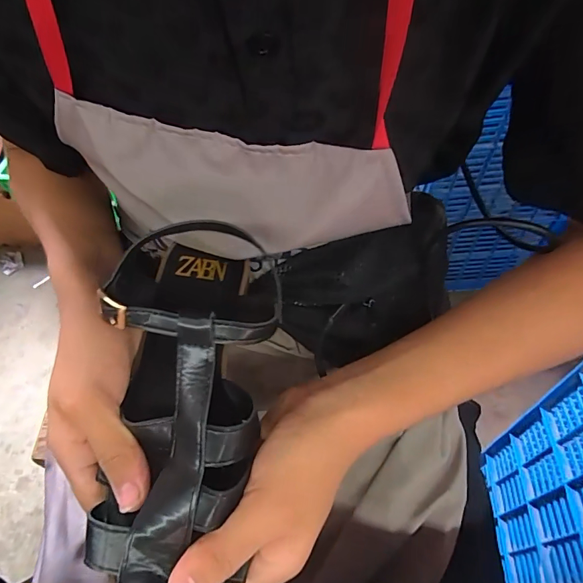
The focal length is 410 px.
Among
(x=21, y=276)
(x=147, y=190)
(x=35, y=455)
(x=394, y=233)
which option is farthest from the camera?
(x=21, y=276)

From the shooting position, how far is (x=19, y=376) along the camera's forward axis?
1.127 metres

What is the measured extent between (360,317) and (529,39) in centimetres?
18.3

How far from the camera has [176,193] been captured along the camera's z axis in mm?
262

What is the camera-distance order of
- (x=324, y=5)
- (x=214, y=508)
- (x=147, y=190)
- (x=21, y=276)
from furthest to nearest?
(x=21, y=276) → (x=147, y=190) → (x=214, y=508) → (x=324, y=5)

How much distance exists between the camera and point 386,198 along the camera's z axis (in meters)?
0.252

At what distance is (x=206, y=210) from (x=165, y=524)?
0.602 feet

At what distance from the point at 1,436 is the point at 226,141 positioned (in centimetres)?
116.7

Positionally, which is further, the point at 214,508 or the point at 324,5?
the point at 214,508

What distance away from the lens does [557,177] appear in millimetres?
275

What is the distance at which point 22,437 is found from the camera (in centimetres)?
100.4

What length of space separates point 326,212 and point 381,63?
7.9 centimetres

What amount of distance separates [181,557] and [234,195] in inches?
8.09

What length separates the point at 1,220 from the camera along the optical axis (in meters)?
1.426

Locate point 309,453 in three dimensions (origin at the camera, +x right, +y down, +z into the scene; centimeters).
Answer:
(0.8, 8.3, 20.8)

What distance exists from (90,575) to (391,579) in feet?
0.788

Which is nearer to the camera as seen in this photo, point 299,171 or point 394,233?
point 299,171

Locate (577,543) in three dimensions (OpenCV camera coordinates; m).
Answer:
(0.384, 0.344, 0.582)

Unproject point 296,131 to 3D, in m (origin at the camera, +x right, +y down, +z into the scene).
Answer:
(0.001, -0.087, 0.231)

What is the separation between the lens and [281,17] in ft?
0.583

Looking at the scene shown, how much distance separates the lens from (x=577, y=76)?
0.209 meters

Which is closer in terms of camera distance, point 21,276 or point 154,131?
point 154,131

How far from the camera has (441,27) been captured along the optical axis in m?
0.204
